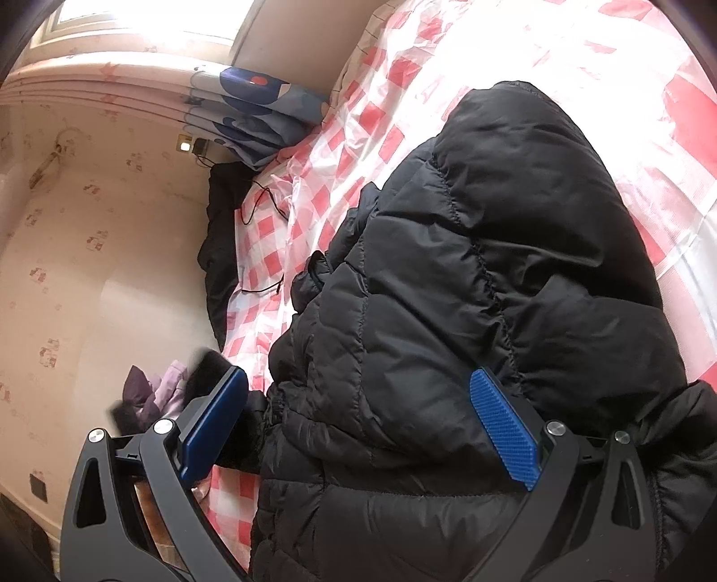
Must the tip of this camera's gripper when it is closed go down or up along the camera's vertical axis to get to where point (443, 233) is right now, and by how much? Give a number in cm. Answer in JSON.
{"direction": "up", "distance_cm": 6.9}

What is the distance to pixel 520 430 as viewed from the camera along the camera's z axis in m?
0.065

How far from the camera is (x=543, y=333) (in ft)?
0.298

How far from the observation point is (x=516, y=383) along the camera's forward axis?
101 millimetres

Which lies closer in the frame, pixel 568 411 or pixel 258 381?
pixel 568 411

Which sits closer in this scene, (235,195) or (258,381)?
(258,381)

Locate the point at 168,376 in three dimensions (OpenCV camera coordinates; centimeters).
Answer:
(-46.1, 20.6, 53.8)

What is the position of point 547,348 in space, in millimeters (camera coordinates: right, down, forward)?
(76, 22, 89)

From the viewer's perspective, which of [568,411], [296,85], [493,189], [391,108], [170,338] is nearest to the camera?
[568,411]

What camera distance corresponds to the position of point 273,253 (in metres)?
0.731

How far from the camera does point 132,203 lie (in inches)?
37.03

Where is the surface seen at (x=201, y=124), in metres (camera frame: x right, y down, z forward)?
(-0.526, -0.573, 0.702)

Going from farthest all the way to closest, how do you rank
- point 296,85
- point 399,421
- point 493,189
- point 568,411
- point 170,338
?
point 170,338, point 296,85, point 399,421, point 493,189, point 568,411

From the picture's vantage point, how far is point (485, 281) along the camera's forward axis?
0.401ft

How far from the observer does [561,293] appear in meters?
0.087

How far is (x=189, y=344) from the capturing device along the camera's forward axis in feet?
2.860

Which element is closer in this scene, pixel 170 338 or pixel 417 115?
pixel 417 115

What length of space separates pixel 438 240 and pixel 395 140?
29.8 centimetres

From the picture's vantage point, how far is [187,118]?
2.206ft

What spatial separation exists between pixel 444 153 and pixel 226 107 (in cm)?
87.8

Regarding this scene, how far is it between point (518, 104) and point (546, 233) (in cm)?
7.0

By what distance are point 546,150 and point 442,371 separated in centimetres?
11.8

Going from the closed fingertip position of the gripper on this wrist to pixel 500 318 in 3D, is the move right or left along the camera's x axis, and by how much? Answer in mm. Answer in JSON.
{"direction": "right", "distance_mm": 65}

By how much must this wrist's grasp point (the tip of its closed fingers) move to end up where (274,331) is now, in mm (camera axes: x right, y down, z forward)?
(-199, 59, 514)

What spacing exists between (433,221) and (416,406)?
0.104 metres

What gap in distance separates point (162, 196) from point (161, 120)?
48.5 cm

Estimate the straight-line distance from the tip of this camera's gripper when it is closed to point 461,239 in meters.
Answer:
0.084
